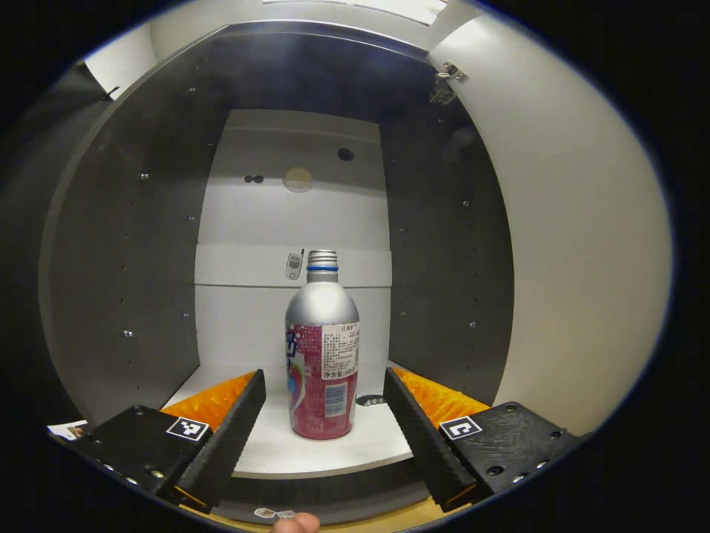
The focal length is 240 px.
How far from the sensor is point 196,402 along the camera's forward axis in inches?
3.20

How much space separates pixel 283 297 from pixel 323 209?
7.16 inches

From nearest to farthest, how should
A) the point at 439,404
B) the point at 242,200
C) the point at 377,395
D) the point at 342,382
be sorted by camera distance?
the point at 439,404
the point at 342,382
the point at 377,395
the point at 242,200

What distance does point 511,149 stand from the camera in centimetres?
16.1

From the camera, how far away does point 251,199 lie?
0.355 m

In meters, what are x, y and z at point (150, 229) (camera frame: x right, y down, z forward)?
(-0.200, -0.043, 0.166)

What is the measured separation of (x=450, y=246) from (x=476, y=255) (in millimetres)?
48

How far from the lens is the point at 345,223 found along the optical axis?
1.326ft

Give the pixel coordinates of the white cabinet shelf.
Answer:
(369, 448)

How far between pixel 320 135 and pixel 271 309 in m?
0.398

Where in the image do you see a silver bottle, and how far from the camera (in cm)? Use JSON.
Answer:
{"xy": [322, 348], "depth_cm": 15.1}

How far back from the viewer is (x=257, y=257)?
343 mm

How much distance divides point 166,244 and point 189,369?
20.5cm

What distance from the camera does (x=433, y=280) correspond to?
0.302m

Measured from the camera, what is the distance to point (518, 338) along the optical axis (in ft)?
0.529

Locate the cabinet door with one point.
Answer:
(569,236)

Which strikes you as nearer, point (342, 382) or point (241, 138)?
point (342, 382)

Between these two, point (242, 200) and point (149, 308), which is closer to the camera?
point (149, 308)

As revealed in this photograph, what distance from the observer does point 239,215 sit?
34.5cm

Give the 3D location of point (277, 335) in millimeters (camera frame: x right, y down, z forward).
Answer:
(-120, 125, 344)
